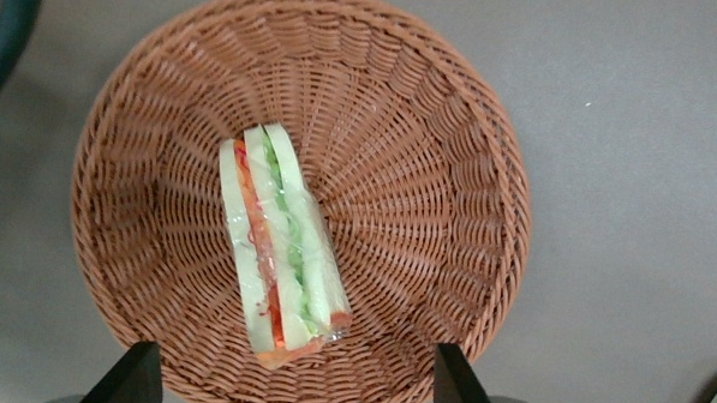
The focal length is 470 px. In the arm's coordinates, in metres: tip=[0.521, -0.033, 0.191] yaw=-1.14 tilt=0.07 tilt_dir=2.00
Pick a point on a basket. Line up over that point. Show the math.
Basket: pixel (494, 170)
Spot straight below the gripper: (324, 270)
Error right in the image ≈ 0.100 m
Error up in the image ≈ 0.049 m
Image right, in the arm's axes = (cos(yaw), sin(yaw)) = (cos(-1.14), sin(-1.14)) = (0.418, -0.909)
Image up, in the arm's axes = (-sin(yaw), cos(yaw)) = (0.909, 0.418)
Move = error right × image right + error up × image up = 0.100 × (0.418, -0.909) + 0.049 × (0.909, 0.418) = (0.086, -0.070) m
Goal = tip + move = (0.521, -0.033) + (0.086, -0.070) = (0.607, -0.103) m
Length of the move = √(0.086² + (-0.070)²) = 0.111 m
Lined up to begin with (within 0.02 m)? 0.111 ≥ 0.02, so no
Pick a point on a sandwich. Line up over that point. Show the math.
Sandwich: pixel (279, 248)
Spot straight below the gripper: (324, 270)
Error right in the image ≈ -0.025 m
Error up in the image ≈ 0.011 m
Image right, in the arm's axes = (cos(yaw), sin(yaw)) = (cos(-1.14), sin(-1.14)) = (0.418, -0.909)
Image up, in the arm's axes = (-sin(yaw), cos(yaw)) = (0.909, 0.418)
Move = error right × image right + error up × image up = -0.025 × (0.418, -0.909) + 0.011 × (0.909, 0.418) = (0.000, 0.027) m
Goal = tip + move = (0.521, -0.033) + (0.000, 0.027) = (0.521, -0.006) m
Length of the move = √(0.000² + 0.027²) = 0.027 m
Lined up to begin with (within 0.02 m)? 0.027 ≥ 0.02, so no
